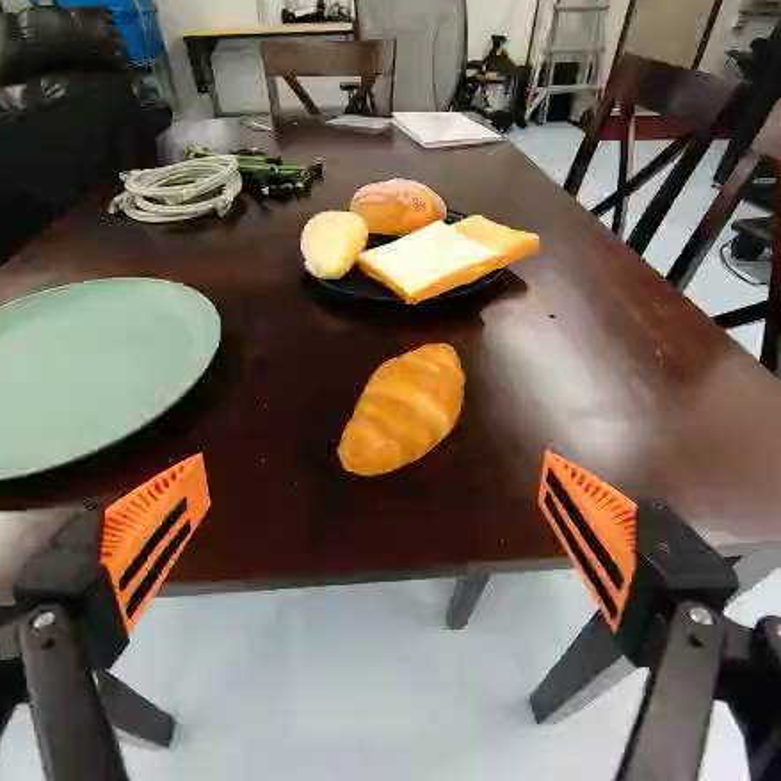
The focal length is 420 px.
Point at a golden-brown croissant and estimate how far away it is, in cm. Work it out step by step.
Pixel: (408, 408)
Endpoints: (363, 390), (448, 432)
Size in pixels = sqrt((448 - 363)**2 + (432 - 390)**2) = 95 px
True size ~ 6.6 cm
Depth = focal length * true size / size in pixels = 420 * 6.6 / 95 = 29.2 cm
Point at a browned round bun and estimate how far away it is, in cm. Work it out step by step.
Pixel: (395, 207)
Endpoints: (349, 206), (443, 206)
Size in pixels = 443 - 349 = 94 px
True size ~ 12.1 cm
Depth = focal length * true size / size in pixels = 420 * 12.1 / 94 = 54.1 cm
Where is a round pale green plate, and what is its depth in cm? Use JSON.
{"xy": [63, 370], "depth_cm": 36.3}
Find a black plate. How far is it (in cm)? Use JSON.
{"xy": [356, 287], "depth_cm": 45.9}
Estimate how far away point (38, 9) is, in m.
2.089
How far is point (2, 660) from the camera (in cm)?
10.1
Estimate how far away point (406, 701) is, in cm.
78.2
